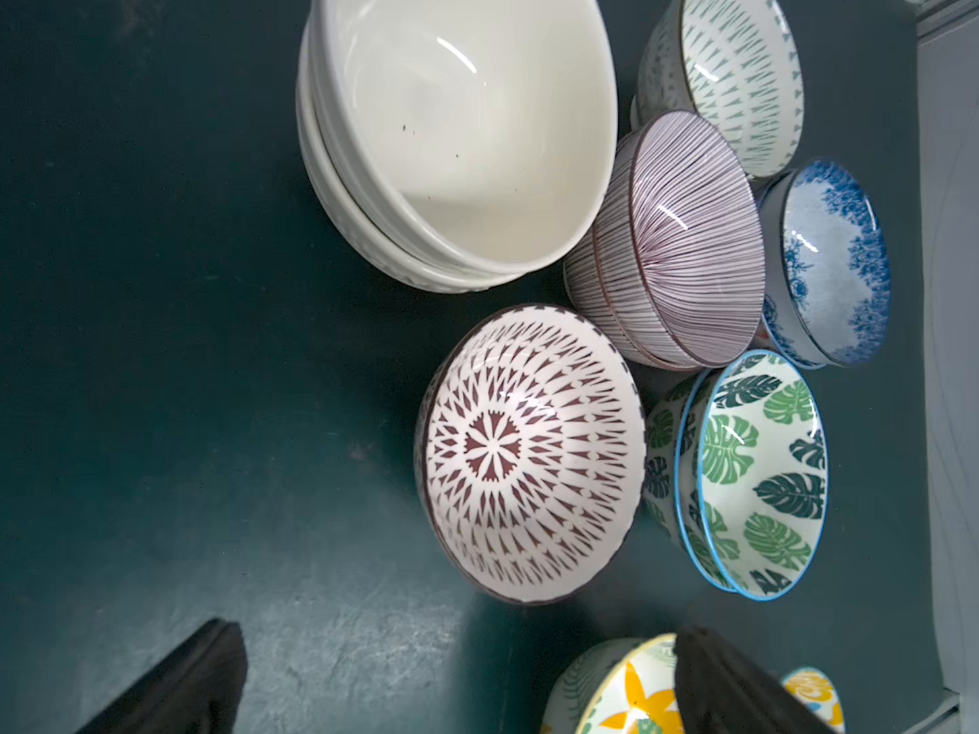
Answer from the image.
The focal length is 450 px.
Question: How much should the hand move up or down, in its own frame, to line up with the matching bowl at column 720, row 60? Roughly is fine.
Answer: 13 centimetres up

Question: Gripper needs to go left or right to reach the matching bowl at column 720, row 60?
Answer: Right

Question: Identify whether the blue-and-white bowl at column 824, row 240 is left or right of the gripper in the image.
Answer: Right

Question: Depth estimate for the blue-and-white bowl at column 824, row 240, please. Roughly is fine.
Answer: About 29 centimetres

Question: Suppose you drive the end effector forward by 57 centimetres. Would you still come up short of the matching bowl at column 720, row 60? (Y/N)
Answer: N

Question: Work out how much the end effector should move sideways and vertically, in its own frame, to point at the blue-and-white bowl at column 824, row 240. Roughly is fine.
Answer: 23 centimetres right, 4 centimetres up

